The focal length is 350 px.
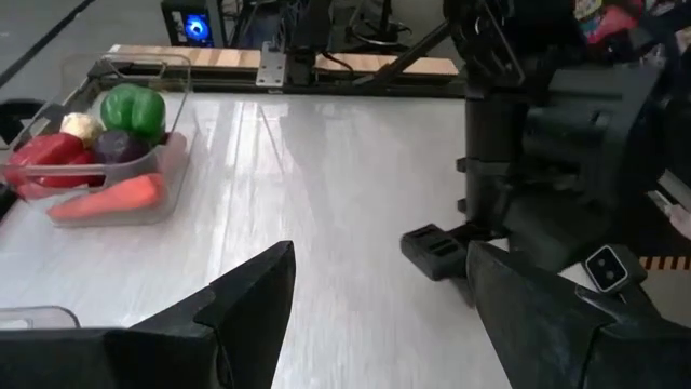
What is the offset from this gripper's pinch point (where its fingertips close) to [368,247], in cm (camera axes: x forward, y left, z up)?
(33.5, -1.5, -4.4)

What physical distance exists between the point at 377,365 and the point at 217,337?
325 mm

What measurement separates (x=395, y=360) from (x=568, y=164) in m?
0.246

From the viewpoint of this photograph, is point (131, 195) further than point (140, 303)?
Yes

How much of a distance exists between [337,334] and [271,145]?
326 mm

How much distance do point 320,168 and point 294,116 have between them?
0.147m

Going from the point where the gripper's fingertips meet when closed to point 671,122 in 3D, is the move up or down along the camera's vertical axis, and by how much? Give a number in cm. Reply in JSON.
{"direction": "up", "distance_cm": 6.0}

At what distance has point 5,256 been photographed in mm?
391

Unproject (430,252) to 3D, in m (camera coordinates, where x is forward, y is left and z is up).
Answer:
(0.282, -0.066, -0.044)

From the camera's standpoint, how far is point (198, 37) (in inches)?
80.65

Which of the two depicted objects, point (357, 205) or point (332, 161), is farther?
point (332, 161)

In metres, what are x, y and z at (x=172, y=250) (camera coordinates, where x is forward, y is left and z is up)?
(0.418, 0.212, -0.062)

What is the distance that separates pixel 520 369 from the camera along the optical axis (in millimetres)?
79

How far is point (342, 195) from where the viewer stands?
1.659ft

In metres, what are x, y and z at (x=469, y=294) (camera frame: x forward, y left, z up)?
(0.410, -0.141, -0.113)

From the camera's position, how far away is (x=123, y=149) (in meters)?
0.406

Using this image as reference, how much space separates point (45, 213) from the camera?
16.61 inches

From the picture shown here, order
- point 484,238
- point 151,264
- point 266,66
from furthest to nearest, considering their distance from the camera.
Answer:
point 266,66
point 151,264
point 484,238

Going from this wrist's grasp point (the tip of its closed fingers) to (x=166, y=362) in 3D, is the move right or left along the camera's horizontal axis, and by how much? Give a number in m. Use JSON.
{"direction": "left", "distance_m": 0.034}

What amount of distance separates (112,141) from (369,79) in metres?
0.454

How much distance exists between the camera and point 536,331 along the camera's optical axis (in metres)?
0.073

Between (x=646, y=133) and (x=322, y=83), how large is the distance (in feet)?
1.894

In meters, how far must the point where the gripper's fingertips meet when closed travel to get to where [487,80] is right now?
0.189

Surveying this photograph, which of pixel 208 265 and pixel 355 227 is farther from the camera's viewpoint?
pixel 355 227

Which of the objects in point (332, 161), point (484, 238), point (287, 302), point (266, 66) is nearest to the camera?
point (287, 302)

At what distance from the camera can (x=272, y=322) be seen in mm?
86

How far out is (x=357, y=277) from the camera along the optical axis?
0.415 metres
